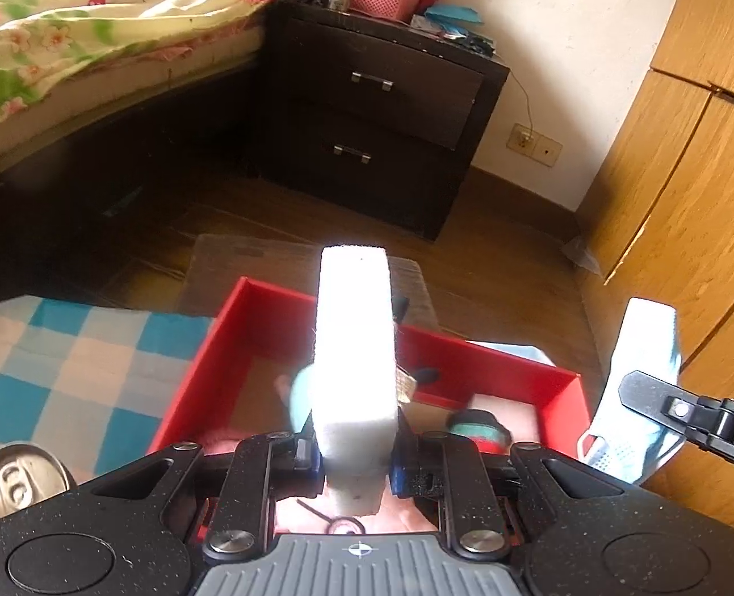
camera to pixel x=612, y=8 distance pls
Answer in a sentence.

The range from the camera to pixel x=612, y=8 is 88.7 centimeters.

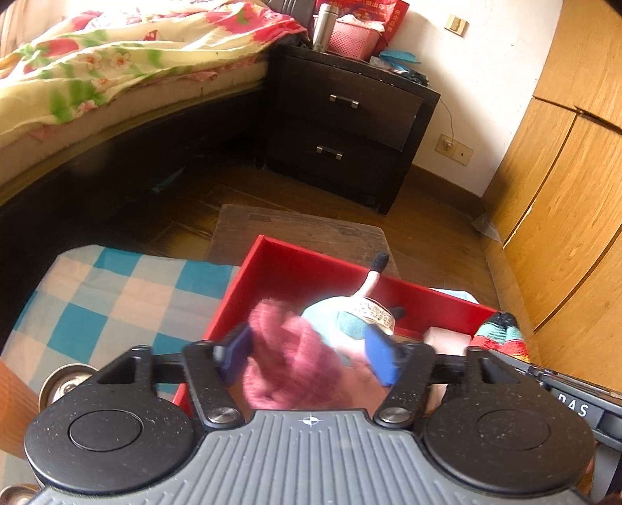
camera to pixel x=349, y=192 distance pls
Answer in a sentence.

The range from the camera to pixel x=349, y=192 is 100.6 centimeters.

